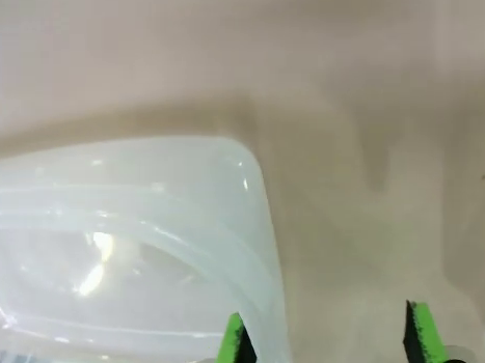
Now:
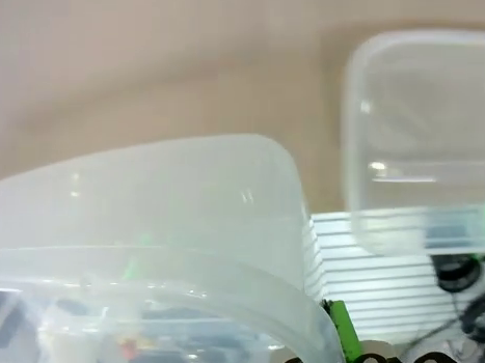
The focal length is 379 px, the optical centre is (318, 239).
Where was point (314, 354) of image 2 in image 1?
moved
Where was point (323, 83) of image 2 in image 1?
[458, 173]
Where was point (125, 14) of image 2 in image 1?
[41, 17]
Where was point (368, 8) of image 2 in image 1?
out of view
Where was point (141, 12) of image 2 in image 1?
[68, 11]
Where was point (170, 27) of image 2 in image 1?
[123, 38]
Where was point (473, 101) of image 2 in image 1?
out of view
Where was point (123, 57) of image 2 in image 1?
[43, 105]
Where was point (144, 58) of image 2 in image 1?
[79, 107]
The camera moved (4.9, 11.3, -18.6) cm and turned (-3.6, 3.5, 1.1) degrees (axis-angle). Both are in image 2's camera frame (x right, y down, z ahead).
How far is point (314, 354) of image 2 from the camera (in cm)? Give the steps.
Match in image 1: it moved, so can't triangulate
Depth by eye ≈ 11.0 cm
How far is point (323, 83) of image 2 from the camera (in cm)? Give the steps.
Match in image 1: (458, 173)
Lens distortion: too large to triangulate
Depth by eye ≈ 35.3 cm
